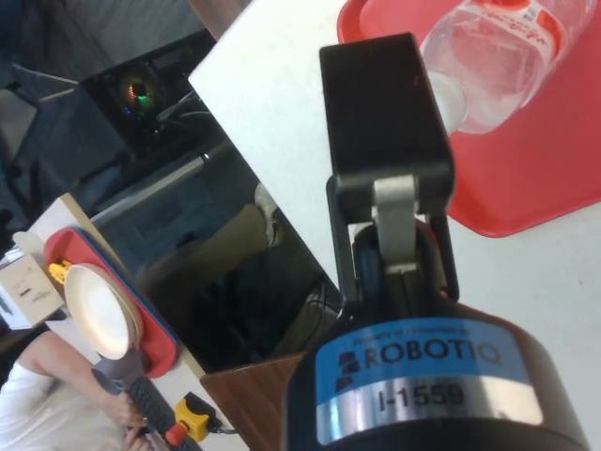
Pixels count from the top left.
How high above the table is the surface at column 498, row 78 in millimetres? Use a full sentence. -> Relative to the table, the height of the surface at column 498, row 78 is 163 mm.
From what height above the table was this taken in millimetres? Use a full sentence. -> The camera is 452 mm above the table.
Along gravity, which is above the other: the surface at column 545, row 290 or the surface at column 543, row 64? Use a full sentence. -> Of the surface at column 545, row 290 and the surface at column 543, row 64, the surface at column 543, row 64 is higher.
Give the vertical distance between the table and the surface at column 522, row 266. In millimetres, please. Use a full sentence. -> The surface at column 522, row 266 is 0 mm above the table.
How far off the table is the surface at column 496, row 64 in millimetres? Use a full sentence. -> Relative to the table, the height of the surface at column 496, row 64 is 161 mm.
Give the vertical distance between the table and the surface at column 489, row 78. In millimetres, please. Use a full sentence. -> The surface at column 489, row 78 is 166 mm above the table.
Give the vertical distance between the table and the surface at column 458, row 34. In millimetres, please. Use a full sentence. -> Relative to the table, the height of the surface at column 458, row 34 is 162 mm.
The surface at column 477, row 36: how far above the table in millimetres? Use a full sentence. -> Relative to the table, the height of the surface at column 477, row 36 is 157 mm.
